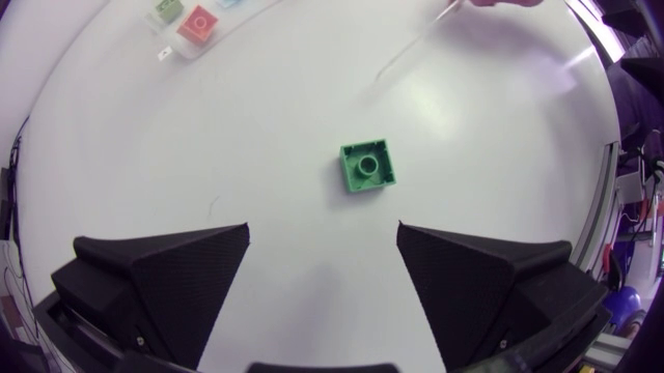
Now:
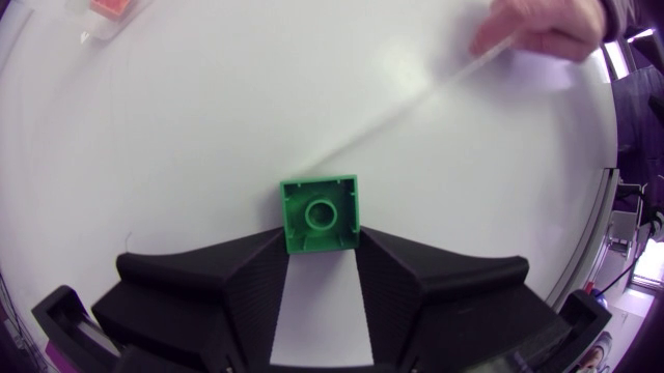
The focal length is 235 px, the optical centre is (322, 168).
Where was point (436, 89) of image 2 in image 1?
[437, 89]
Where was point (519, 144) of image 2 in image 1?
[507, 122]
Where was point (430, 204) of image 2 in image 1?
[444, 163]
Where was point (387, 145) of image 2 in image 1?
[409, 125]
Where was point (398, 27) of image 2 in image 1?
[407, 51]
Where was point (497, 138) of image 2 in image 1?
[487, 118]
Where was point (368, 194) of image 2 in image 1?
[401, 156]
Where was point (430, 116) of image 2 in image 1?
[434, 106]
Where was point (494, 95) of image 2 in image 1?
[481, 89]
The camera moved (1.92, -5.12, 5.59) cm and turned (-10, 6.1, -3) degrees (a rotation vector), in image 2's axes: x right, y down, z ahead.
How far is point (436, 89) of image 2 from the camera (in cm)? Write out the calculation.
In image 1: (437, 89)
Lens distortion: too large to triangulate
Estimated depth ~ 12.5 cm
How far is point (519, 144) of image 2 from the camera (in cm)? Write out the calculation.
In image 1: (507, 122)
Lens distortion: too large to triangulate
Estimated depth ~ 13.3 cm
